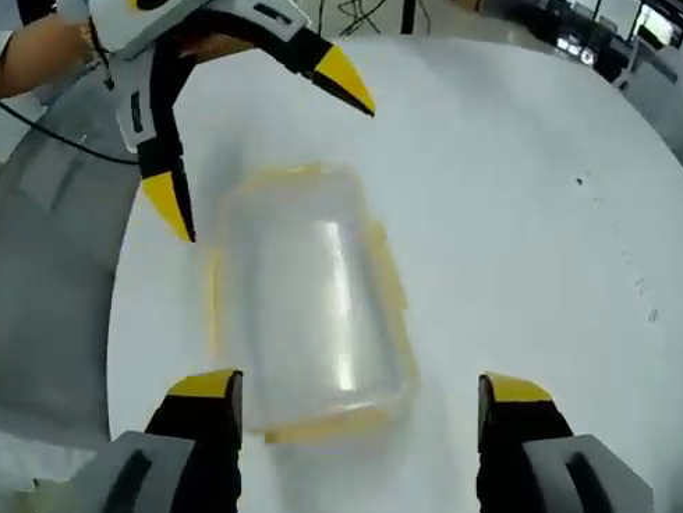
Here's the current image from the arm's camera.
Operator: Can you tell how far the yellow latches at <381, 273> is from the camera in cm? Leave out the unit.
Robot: 24.7
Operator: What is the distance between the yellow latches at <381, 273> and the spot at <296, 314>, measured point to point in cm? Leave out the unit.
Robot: 7.8
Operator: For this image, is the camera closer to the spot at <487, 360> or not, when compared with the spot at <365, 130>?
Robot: yes
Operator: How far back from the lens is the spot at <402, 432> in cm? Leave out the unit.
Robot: 18.5
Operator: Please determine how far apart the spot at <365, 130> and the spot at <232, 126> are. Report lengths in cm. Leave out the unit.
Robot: 18.4
